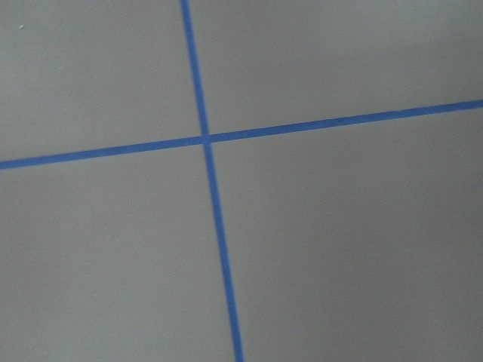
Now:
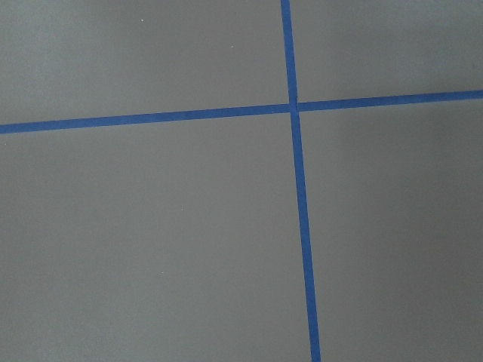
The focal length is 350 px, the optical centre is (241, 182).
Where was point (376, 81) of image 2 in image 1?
[280, 110]
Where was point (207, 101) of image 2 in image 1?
[125, 137]
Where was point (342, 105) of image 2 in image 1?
[250, 135]
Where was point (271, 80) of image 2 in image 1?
[184, 115]
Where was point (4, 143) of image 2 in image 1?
out of view
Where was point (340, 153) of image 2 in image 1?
[251, 179]
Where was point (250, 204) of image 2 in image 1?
[170, 231]
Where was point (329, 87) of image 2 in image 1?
[238, 119]
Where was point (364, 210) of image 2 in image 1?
[275, 230]
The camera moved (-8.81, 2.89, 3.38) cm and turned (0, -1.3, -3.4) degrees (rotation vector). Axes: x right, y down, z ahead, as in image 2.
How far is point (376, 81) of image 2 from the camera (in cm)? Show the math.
In image 1: (280, 110)
Lens distortion: small
With the camera's turn undone = (280, 110) rotated by (0, 1.3, 3.4) degrees = (292, 112)
Disparity in x = 292 - 376 = -84 px
Pixels from centre = 292 - 241 = 51 px
Depth = (focal length * move right - pixels from centre * move ahead) / disparity = (350 * (-8.81) - 51 * 3.38) / (-84) = (-3083.5 - 172.38) / (-84) = -3255.88 / (-84) = 38.8 cm
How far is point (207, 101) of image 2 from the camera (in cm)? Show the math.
In image 1: (125, 137)
Lens distortion: small
With the camera's turn undone = (125, 137) rotated by (0, 1.3, 3.4) degrees = (137, 131)
Disparity in x = 137 - 207 = -70 px
Pixels from centre = 137 - 241 = -104 px
Depth = (focal length * move right - pixels from centre * move ahead) / disparity = (350 * (-8.81) - (-104) * 3.38) / (-70) = (-3083.5 - (-351.52)) / (-70) = -2731.98 / (-70) = 39.0 cm
